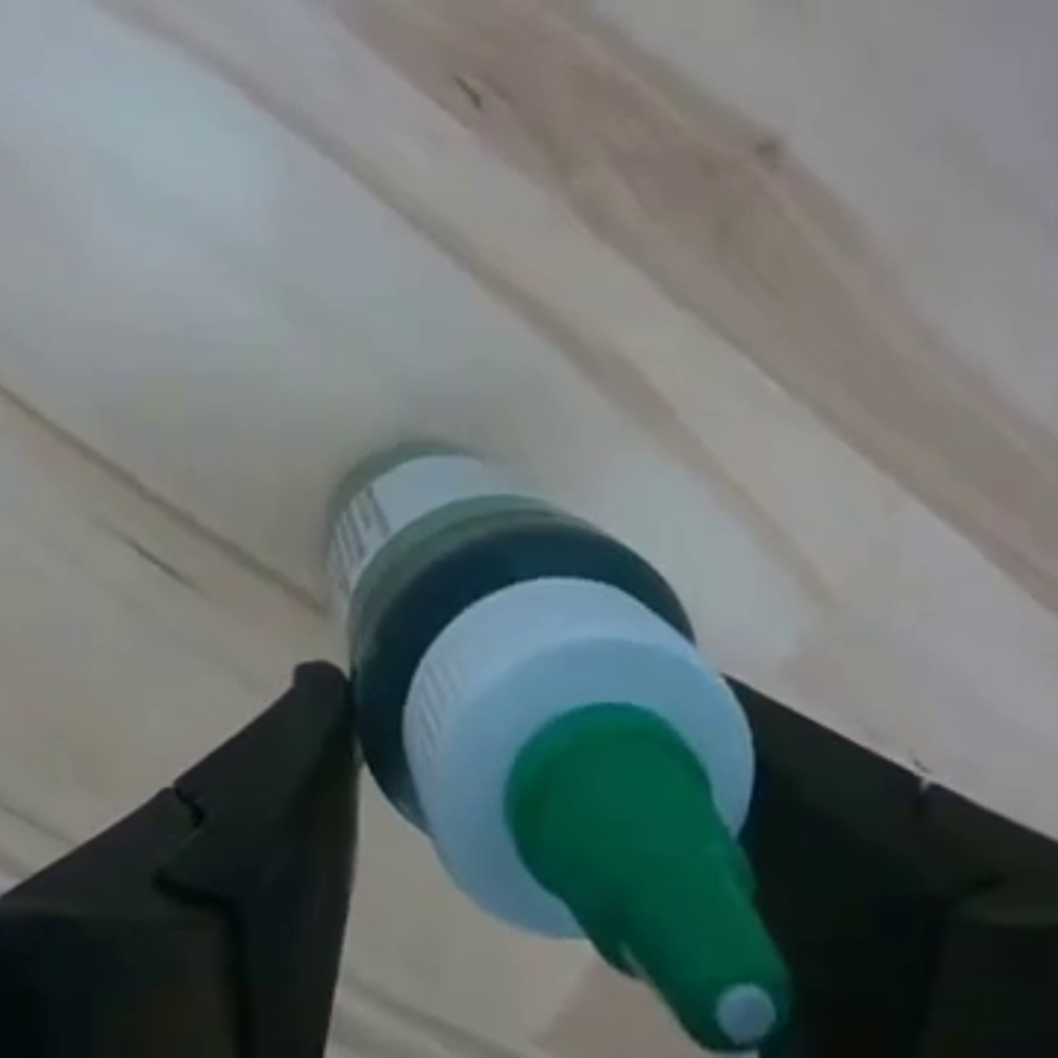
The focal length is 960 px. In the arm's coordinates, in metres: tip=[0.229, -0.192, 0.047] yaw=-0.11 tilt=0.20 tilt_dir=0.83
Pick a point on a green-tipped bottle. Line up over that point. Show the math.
Green-tipped bottle: at (506, 706)
Where the gripper would land: (515, 697)
Offset right in the image ≈ -0.007 m
Offset up in the image ≈ 0.012 m
Image right, in the arm's axes = (cos(yaw), sin(yaw)) = (cos(-0.11), sin(-0.11)) = (0.994, -0.110)
Image up, in the arm's axes = (-sin(yaw), cos(yaw)) = (0.110, 0.994)
Move = offset right × image right + offset up × image up = -0.007 × (0.994, -0.110) + 0.012 × (0.110, 0.994) = (-0.006, 0.013) m
Goal = tip + move = (0.229, -0.192) + (-0.006, 0.013) = (0.223, -0.179) m
Distance to move = √((-0.006)² + 0.013²) = 0.014 m
Lined up before moving (within 0.02 m)? 0.014 < 0.02, so yes
